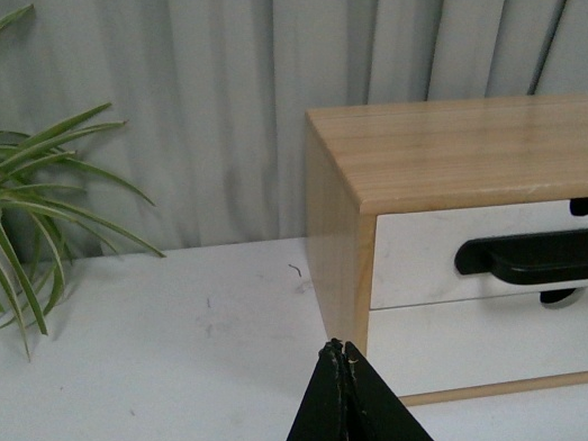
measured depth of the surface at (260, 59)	21 inches
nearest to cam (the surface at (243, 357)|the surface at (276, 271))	The surface at (243, 357)
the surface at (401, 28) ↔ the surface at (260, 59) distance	7 inches
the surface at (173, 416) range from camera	15 inches
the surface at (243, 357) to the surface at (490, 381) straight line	9 inches
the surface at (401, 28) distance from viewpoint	21 inches
